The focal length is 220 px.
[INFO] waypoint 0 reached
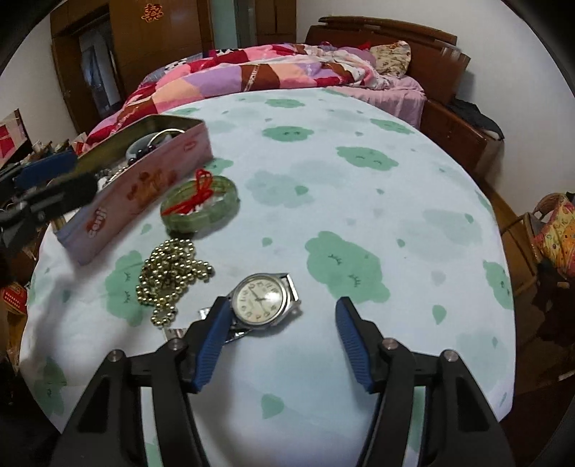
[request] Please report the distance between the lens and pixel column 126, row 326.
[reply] 11.7 cm
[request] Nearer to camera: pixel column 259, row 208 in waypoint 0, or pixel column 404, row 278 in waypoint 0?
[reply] Pixel column 404, row 278 in waypoint 0
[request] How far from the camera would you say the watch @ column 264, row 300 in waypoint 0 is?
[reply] 12.0 cm
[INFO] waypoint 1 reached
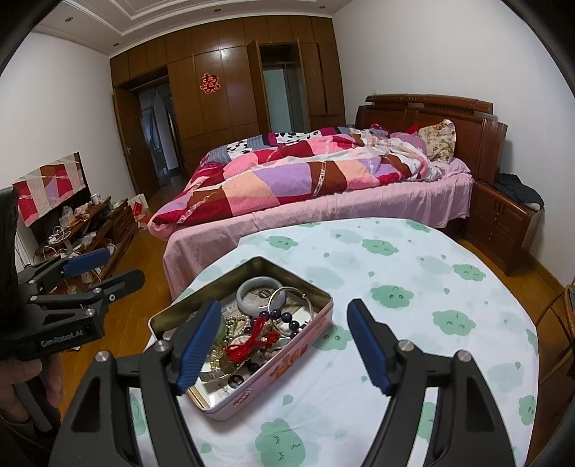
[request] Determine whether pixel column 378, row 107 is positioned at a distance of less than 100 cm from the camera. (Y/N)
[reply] N
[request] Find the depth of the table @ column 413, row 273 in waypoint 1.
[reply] 31.1 cm
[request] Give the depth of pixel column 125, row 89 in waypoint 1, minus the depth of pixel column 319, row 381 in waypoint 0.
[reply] 205.4 cm
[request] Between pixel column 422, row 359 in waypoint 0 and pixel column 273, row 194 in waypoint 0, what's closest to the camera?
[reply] Pixel column 422, row 359 in waypoint 0
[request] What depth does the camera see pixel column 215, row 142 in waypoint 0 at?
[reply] 25.6 cm
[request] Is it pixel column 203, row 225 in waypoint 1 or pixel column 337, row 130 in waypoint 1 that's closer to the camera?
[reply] Pixel column 203, row 225 in waypoint 1
